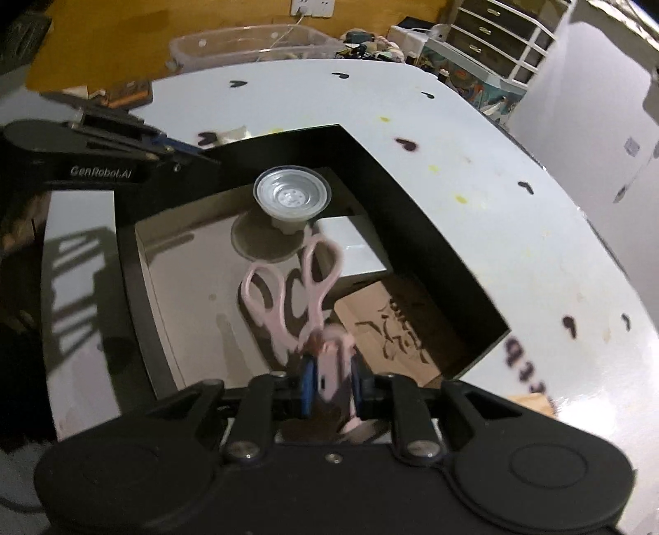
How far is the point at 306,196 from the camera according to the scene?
0.218 m

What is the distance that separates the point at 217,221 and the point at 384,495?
231mm

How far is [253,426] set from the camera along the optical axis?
63mm

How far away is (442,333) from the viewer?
0.640ft

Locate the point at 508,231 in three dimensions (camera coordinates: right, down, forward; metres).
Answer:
(0.196, -0.061, 0.307)

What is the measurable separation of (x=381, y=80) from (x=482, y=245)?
14.91 inches

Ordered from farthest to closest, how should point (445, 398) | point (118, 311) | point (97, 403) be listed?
point (118, 311) > point (97, 403) > point (445, 398)

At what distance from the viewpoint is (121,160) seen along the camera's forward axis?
111 mm

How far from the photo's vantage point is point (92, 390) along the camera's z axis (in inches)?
5.79

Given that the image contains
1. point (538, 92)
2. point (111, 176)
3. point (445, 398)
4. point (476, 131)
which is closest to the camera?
point (445, 398)

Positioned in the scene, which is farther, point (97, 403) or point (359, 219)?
point (359, 219)

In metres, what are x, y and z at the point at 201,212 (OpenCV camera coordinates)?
(-0.105, -0.057, 0.219)

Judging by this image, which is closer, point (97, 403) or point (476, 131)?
point (97, 403)

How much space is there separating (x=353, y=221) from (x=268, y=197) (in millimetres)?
64

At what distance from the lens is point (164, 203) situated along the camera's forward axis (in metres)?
0.190

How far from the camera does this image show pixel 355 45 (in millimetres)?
812

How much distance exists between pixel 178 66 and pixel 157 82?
5.91 inches

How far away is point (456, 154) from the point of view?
14.49 inches

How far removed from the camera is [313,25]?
2.736ft

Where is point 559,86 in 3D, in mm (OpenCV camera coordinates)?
(851, -758, 739)

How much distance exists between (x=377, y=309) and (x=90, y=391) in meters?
0.205

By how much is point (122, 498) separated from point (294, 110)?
0.405m
